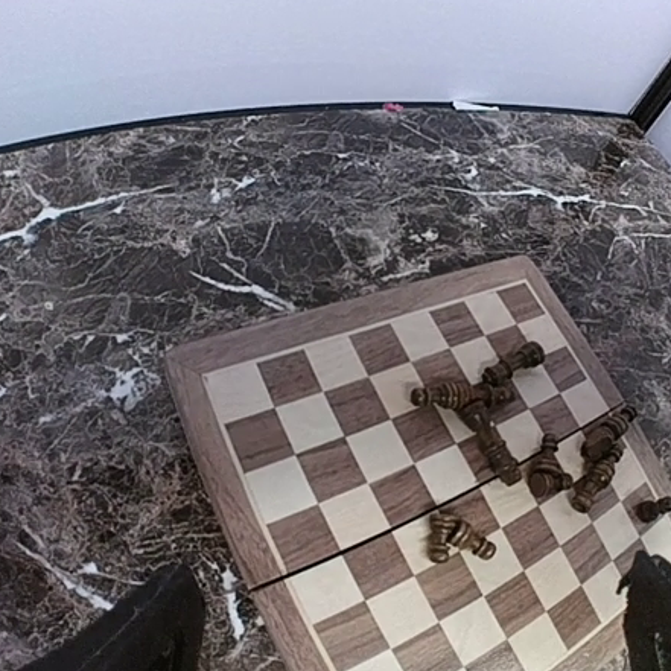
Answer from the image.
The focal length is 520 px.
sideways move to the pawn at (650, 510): Right by 0.165 meters
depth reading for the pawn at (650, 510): 0.311 meters
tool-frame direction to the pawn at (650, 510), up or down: Down
